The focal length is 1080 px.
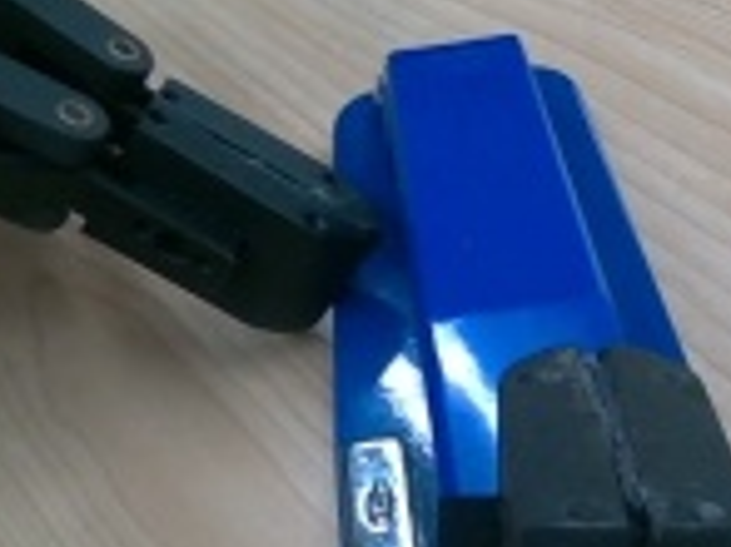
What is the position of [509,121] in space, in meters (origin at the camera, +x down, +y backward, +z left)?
(-0.023, -0.164, -0.022)

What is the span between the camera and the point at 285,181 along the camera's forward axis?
6.69 inches

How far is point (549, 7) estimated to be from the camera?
244 millimetres

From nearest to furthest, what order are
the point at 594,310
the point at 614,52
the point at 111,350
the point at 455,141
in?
1. the point at 594,310
2. the point at 455,141
3. the point at 111,350
4. the point at 614,52

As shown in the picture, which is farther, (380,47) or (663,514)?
(380,47)

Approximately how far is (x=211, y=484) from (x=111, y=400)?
0.03m

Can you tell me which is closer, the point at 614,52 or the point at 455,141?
the point at 455,141

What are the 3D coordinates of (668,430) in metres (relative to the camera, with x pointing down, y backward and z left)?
(0.012, -0.082, -0.024)

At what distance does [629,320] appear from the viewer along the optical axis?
0.17 metres

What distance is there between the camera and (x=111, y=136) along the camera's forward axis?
6.84 inches

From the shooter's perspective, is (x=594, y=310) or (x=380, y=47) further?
(x=380, y=47)

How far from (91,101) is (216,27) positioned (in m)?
0.10

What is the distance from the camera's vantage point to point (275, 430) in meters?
0.18

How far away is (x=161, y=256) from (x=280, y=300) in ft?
0.06

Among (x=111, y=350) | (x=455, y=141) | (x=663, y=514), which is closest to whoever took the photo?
(x=663, y=514)

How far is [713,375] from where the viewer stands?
6.82 inches

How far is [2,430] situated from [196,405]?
33 millimetres

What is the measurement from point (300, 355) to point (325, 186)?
33 millimetres

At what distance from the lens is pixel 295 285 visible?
17.1 cm

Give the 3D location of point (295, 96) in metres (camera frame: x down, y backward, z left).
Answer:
(-0.037, -0.237, 0.014)

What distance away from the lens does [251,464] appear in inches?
6.98

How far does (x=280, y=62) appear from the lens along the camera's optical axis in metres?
0.24
